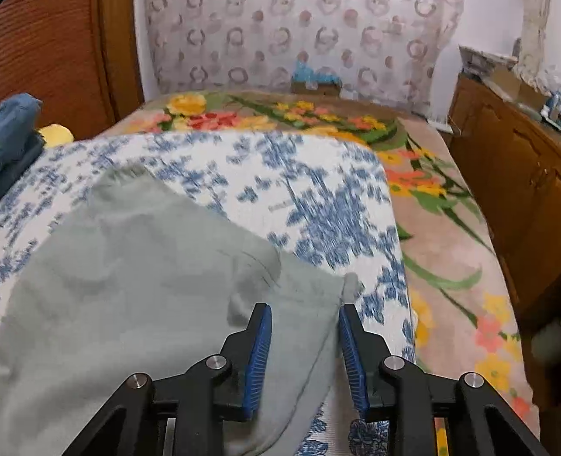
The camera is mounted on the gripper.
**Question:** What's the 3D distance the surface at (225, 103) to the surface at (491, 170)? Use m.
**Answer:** around 1.363 m

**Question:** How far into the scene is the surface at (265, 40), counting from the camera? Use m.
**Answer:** around 1.542 m

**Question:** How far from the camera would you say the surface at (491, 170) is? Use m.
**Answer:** around 1.067 m

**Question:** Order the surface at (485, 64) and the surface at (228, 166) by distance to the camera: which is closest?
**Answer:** the surface at (228, 166)

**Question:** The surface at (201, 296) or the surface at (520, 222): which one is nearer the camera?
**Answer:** the surface at (201, 296)

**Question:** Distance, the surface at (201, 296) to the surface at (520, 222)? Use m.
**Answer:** around 1.263 m

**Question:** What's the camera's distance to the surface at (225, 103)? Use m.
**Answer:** around 1.136 m

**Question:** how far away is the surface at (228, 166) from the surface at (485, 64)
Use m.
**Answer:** around 1.787 m

